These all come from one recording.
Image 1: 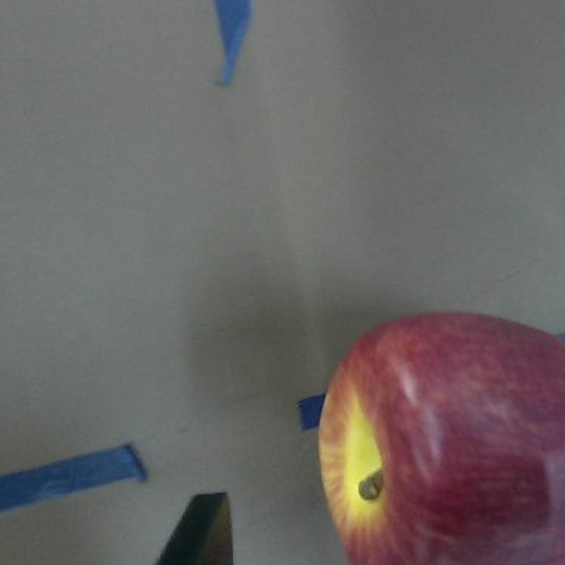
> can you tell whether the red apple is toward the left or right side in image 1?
right
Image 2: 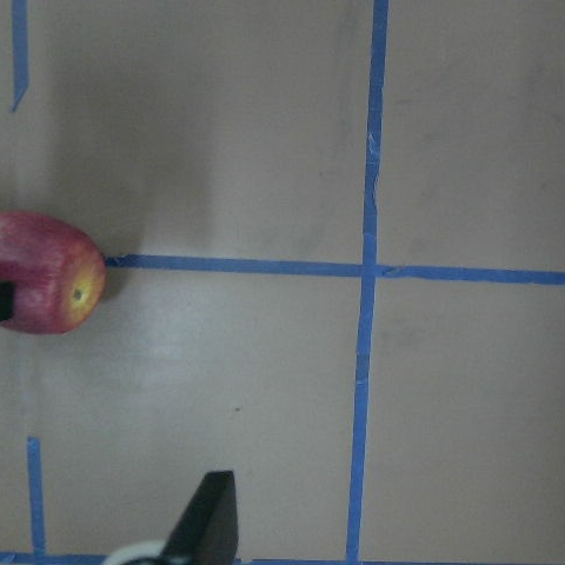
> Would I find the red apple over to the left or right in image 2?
left
